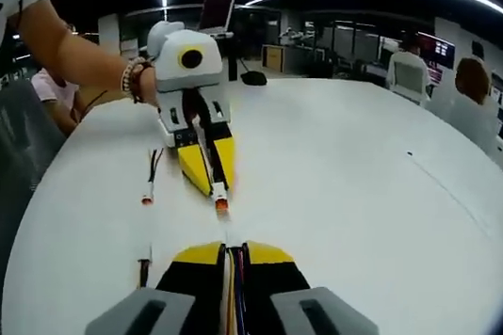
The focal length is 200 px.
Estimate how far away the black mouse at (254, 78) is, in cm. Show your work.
True size: about 7.1 cm
Edges: (242, 78), (266, 78)
Size in the image = 266 - 242 = 24 px
Distance = focal length * true size / size in the image = 200 * 7.1 / 24 = 59.2 cm
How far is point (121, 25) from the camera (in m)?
4.500
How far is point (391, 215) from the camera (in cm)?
15.1
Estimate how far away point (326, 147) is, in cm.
26.2
